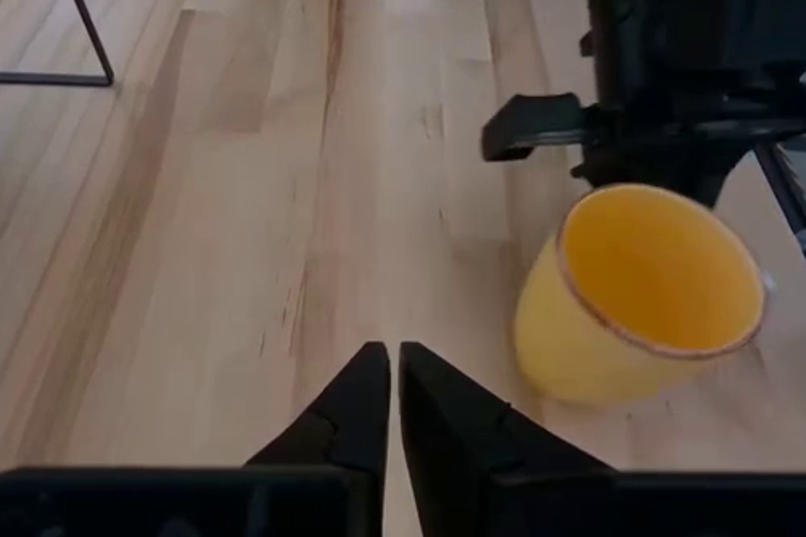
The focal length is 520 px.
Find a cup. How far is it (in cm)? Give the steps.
Pixel: (644, 295)
Edge pixels: (518, 355), (731, 232)
Size in pixels = sqrt((731 - 518)^2 + (355 - 232)^2) = 246 px
Physical size ≈ 11.5 cm
Depth = focal length * physical size / size in pixels = 520 * 11.5 / 246 = 24.3 cm
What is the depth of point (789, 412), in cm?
29.7
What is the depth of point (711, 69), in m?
0.221
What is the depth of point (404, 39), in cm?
46.2
